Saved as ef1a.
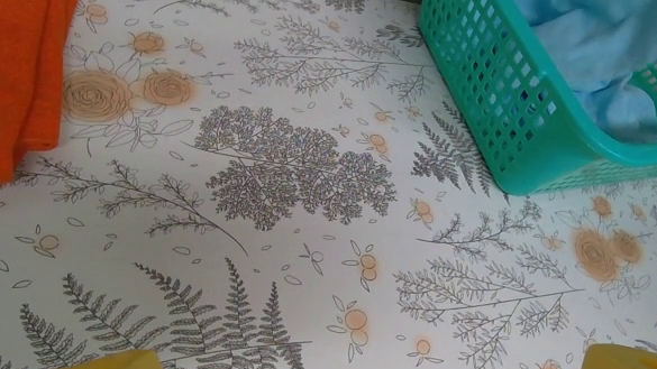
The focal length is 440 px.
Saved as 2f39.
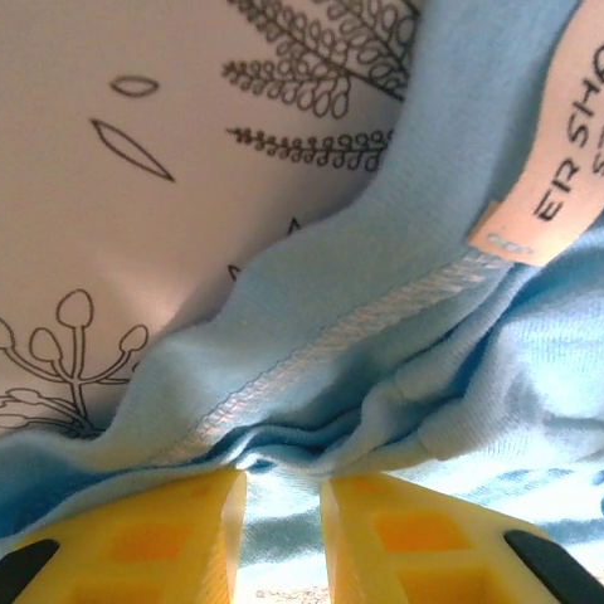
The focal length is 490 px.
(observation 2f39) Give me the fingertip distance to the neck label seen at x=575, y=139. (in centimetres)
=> Measured from the fingertips, the neck label seen at x=575, y=139 is 7.4 centimeters away.
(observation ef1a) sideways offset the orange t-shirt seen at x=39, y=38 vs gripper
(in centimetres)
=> With respect to the gripper tips, the lateral displacement of the orange t-shirt seen at x=39, y=38 is 17.8 centimeters to the left.
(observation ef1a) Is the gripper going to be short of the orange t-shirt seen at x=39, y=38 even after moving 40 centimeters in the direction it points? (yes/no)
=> no
